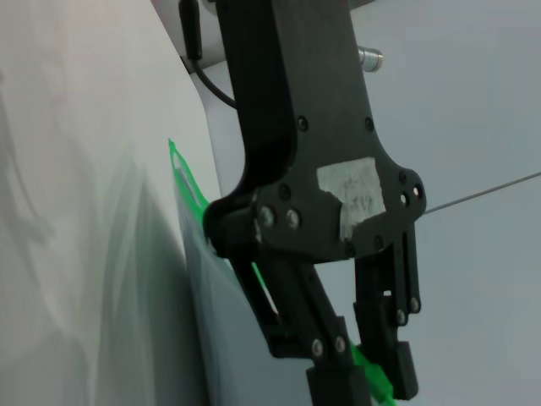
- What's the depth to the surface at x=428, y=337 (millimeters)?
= 469
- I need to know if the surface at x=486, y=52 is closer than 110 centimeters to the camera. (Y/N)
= Y
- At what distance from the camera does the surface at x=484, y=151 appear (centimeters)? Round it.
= 51
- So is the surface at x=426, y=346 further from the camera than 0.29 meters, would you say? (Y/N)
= Y
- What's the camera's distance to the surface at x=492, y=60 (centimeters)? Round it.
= 55
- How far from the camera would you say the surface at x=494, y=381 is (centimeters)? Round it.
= 44
